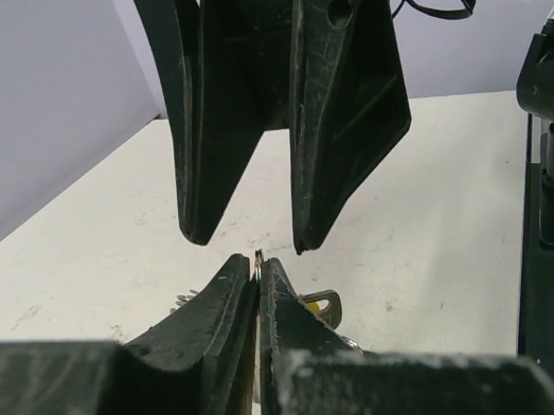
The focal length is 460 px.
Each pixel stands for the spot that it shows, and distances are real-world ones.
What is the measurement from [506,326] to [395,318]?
8.3cm

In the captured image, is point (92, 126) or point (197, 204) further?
point (92, 126)

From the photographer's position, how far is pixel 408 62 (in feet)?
2.45

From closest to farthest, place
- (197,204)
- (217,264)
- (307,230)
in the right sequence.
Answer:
(307,230), (197,204), (217,264)

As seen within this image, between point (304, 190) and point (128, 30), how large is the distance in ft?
3.00

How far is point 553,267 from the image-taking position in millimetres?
377

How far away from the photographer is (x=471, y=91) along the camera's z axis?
0.73 meters

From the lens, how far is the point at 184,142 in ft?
0.60

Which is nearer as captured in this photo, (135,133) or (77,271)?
(77,271)

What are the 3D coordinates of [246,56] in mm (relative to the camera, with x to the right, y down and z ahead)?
(-14, -67, 205)

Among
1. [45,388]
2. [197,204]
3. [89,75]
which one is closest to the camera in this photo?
[45,388]

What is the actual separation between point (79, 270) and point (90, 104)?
0.43m

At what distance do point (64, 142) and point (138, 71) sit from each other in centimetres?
24.4

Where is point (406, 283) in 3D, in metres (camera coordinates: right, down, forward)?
(0.115, 0.067, 0.409)

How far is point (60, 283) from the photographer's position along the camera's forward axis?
555 millimetres

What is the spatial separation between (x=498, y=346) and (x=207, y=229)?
258 mm

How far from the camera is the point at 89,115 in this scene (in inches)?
34.57

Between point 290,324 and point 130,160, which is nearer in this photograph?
point 290,324

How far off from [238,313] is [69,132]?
84.3 cm

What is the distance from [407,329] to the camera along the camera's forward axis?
36.7 cm

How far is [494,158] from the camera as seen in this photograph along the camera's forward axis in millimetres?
529

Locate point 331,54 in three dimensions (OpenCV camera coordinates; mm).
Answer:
(18, -51, 154)

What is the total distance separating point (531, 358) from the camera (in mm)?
319
